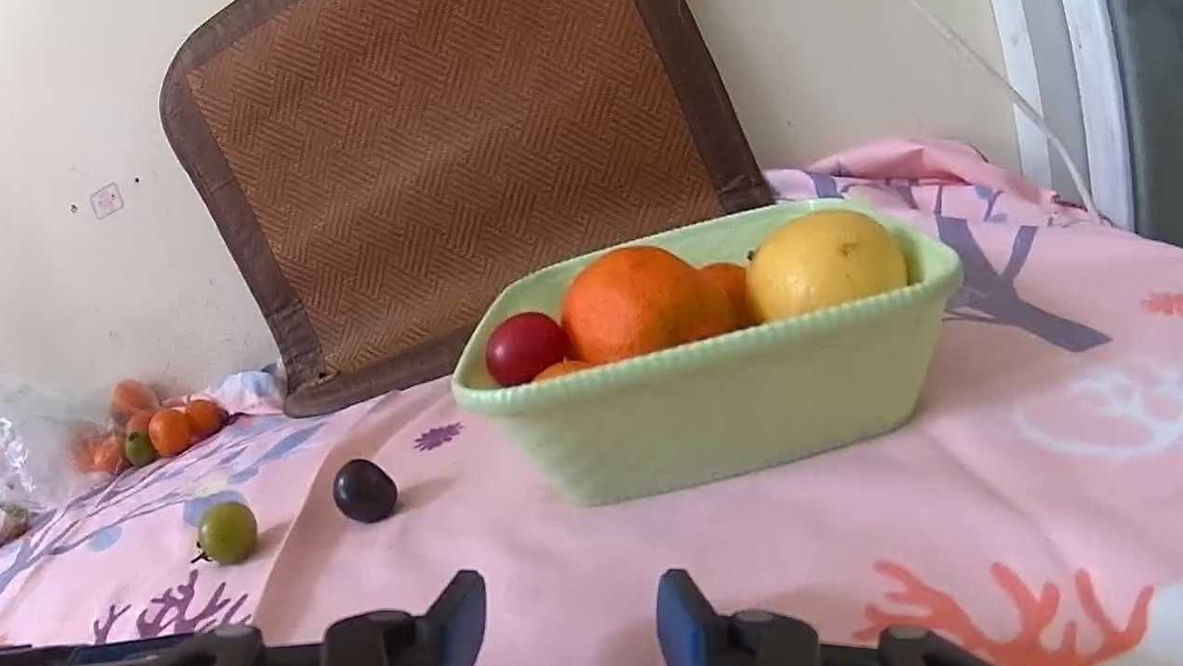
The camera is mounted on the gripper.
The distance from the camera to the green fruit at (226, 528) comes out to 27.4 cm.
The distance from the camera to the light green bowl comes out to 20.1 cm.
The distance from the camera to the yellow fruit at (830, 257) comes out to 21.9 cm.
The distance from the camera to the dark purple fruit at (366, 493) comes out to 27.1 cm.
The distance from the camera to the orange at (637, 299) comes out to 23.3 cm.
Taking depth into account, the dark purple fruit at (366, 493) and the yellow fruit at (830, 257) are 19.5 cm apart.
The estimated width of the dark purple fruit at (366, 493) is 2.8 cm.
